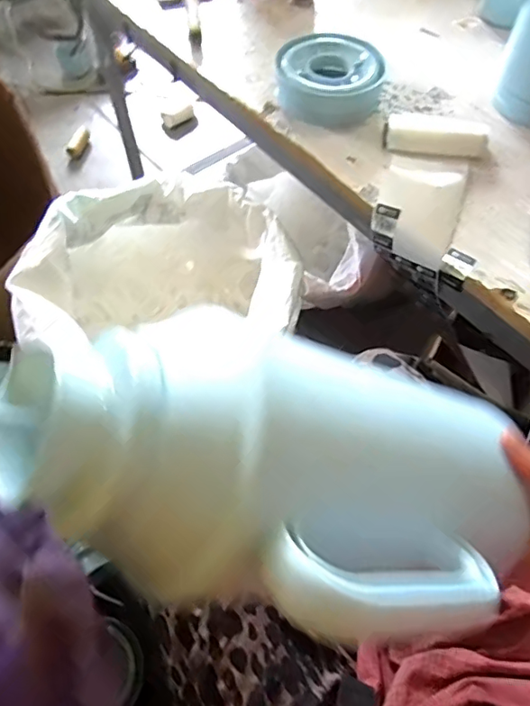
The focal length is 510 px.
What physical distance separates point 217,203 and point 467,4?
0.576 meters

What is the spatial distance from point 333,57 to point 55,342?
1.779ft

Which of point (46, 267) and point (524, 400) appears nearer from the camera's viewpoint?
point (46, 267)

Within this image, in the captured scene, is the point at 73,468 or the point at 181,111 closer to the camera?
the point at 73,468

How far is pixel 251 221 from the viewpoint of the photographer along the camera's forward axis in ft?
2.424

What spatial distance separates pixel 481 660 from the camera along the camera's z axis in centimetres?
44.1

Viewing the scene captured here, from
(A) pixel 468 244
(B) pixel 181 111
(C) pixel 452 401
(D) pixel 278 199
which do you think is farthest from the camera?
(B) pixel 181 111

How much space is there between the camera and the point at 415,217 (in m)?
0.602

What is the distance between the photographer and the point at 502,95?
2.408 ft

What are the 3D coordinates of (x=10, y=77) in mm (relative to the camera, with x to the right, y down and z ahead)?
(-868, -939, 1743)

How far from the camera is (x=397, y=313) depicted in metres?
1.147

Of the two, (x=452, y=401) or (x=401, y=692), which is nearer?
(x=452, y=401)

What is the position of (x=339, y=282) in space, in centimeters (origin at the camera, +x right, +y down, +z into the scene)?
(14.6, -13.9, 100.1)

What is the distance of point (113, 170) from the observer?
1562mm

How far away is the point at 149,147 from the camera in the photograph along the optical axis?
5.232ft

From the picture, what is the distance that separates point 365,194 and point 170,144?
3.814 feet

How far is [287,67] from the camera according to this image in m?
0.707

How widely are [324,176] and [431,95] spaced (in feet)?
0.763

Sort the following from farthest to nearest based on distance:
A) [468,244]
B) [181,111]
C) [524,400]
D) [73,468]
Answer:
[181,111] → [524,400] → [468,244] → [73,468]

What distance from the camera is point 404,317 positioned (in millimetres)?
1146

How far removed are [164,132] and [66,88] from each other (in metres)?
0.374

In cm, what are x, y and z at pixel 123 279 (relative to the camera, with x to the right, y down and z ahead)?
(-21.4, -11.1, 76.9)

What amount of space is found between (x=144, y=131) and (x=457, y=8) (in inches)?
41.04
